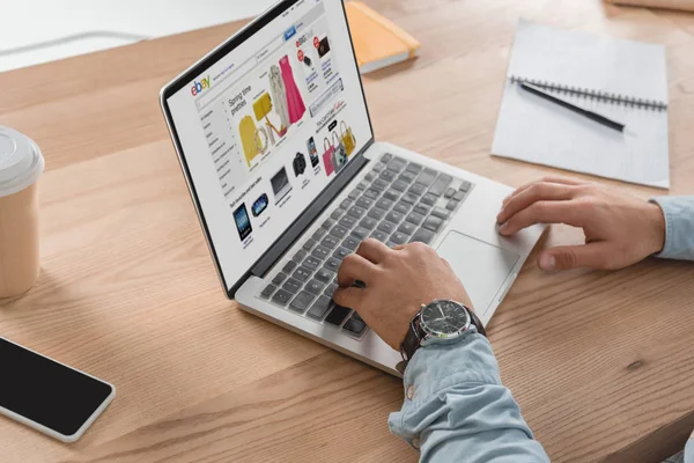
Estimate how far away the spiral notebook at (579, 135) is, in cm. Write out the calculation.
Opposite edges: (503, 88), (668, 118)
True size across the view ≈ 27.2 cm
Size in the image = √((668 − 503)² + (118 − 88)²) = 168 px
Focal length ≈ 800 px
Depth = focal length × true size / size in the image = 800 × 27.2 / 168 = 129.5 cm
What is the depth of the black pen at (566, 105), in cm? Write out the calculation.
Opposite edges: (515, 81), (624, 129)
True size across the view ≈ 19.1 cm
Size in the image = √((624 − 515)² + (129 − 81)²) = 119 px
Depth = focal length × true size / size in the image = 800 × 19.1 / 119 = 128.4 cm
